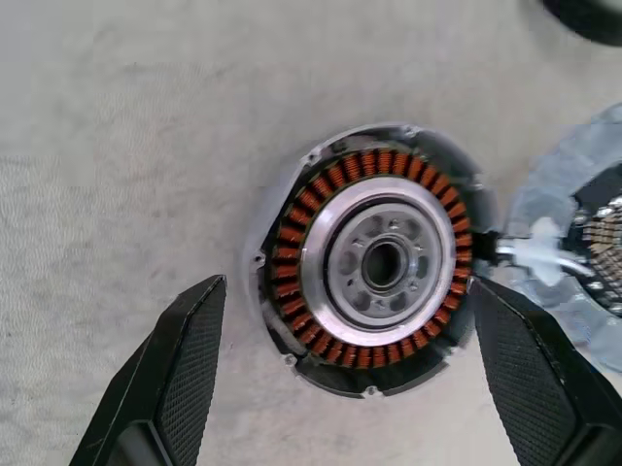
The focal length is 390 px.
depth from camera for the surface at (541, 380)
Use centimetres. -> Close to 7.1 centimetres.
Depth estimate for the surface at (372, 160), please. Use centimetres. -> The depth is 13.2 centimetres.
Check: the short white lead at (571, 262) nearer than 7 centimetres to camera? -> No
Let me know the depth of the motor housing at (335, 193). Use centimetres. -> Around 12.7 centimetres.
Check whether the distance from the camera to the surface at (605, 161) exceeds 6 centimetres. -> Yes
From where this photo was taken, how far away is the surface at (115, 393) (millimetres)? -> 64 millimetres or so.
